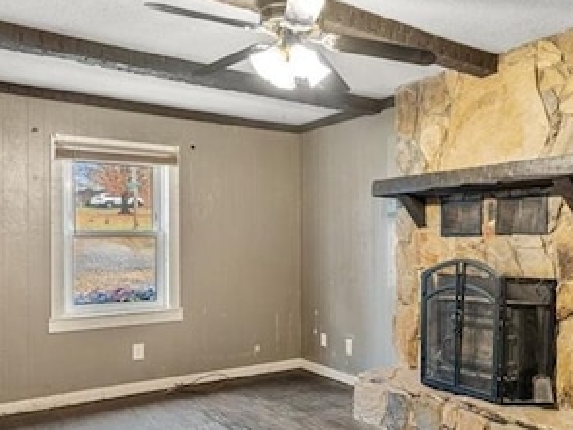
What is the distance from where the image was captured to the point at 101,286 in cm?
524

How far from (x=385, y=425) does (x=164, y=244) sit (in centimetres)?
262

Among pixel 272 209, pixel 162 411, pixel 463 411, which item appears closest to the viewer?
pixel 463 411

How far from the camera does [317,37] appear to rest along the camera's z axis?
8.86ft

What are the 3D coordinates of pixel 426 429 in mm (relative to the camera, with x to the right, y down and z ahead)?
(852, 1302, 3393)

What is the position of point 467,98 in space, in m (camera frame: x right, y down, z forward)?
(1.21, -0.78, 3.73)

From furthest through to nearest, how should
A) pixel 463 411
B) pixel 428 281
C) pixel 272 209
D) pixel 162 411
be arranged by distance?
1. pixel 272 209
2. pixel 162 411
3. pixel 428 281
4. pixel 463 411

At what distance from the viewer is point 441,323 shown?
12.0ft

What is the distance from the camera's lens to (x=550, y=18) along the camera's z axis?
115 inches

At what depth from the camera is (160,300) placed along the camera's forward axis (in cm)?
544

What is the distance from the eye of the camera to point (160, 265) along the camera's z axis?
543 centimetres

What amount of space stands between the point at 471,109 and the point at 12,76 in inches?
130

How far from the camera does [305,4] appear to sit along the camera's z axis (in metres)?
2.42

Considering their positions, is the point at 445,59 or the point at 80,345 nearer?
the point at 445,59

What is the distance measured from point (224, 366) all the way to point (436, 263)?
2542 millimetres

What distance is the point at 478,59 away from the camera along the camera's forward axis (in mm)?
3465

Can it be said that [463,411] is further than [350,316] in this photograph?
No

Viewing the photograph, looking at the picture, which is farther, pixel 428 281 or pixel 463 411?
pixel 428 281

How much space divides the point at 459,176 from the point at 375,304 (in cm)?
179

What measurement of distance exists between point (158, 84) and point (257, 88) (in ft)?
3.26

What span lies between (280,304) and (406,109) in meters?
2.46

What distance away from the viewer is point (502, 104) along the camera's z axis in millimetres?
3467

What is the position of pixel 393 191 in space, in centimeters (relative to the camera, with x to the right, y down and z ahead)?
(75, -16, 396)
